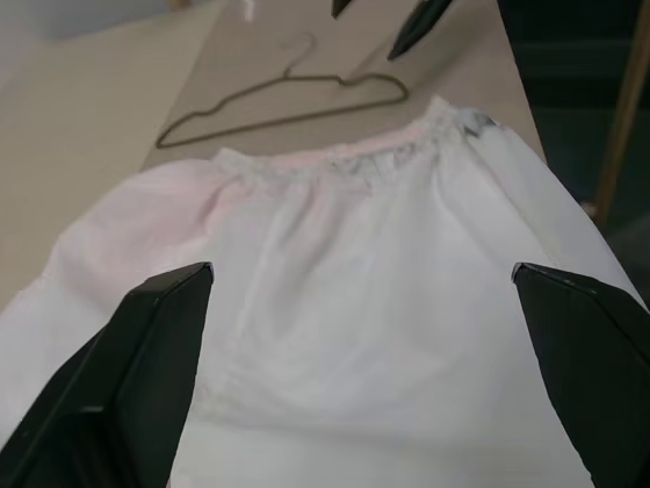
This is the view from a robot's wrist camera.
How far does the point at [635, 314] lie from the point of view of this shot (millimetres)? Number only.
73
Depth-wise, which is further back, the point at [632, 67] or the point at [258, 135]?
point at [632, 67]
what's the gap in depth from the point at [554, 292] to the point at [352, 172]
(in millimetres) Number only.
279
